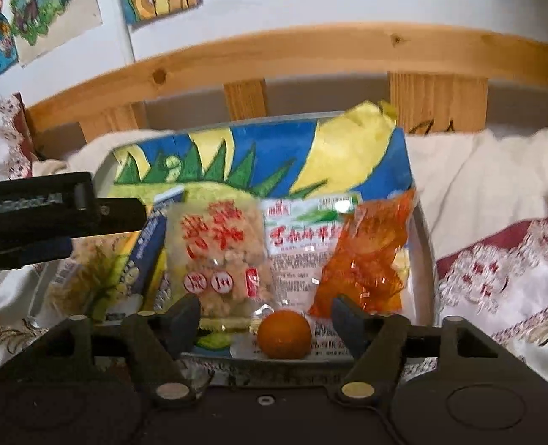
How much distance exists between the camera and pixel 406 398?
0.167ft

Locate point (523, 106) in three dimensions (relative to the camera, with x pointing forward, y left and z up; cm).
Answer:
(26.4, -29.1, 13.5)

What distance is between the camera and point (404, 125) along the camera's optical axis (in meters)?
0.318

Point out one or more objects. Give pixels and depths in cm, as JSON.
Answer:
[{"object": "orange", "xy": [284, 334], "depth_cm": 17.8}, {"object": "red-patterned satin quilt", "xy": [516, 279], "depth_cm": 17.2}, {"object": "tray", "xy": [422, 263], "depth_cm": 19.4}]

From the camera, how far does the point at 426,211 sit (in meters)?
0.241

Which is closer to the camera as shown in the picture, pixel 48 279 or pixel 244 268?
pixel 244 268

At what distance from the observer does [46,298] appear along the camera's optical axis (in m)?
0.223

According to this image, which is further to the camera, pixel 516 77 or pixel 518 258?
pixel 516 77

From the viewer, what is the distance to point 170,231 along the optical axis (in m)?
0.234

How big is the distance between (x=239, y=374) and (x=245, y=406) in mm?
144

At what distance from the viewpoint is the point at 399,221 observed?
19.4 cm

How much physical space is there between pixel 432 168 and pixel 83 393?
0.300m

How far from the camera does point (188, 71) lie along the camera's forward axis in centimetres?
33.7

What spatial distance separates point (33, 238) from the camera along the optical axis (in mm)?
102

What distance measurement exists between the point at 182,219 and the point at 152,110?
0.743ft

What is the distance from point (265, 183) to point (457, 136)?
0.212 metres

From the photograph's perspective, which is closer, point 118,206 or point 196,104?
point 118,206

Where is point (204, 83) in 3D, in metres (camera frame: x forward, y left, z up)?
(0.342, 0.082, 0.164)
